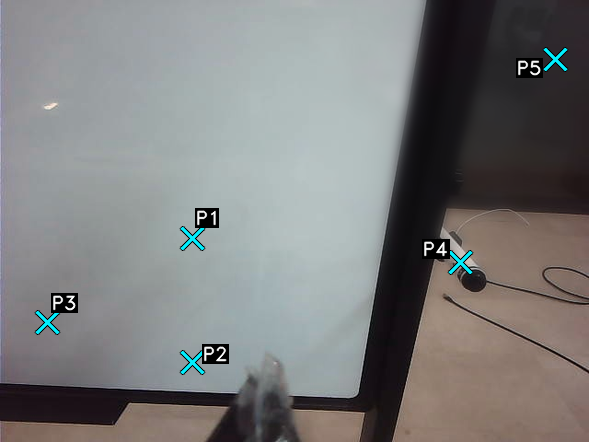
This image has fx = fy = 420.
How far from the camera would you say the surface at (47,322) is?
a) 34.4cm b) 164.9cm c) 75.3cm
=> a
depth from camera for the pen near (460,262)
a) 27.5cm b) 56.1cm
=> a
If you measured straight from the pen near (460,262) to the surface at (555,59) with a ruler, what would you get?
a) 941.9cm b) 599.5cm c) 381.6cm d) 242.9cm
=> d
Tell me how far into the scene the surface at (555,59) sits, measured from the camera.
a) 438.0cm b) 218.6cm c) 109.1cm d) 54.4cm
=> b
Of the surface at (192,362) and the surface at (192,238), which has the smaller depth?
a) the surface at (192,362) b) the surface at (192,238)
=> b
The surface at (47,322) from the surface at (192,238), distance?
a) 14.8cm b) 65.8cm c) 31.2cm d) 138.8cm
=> a
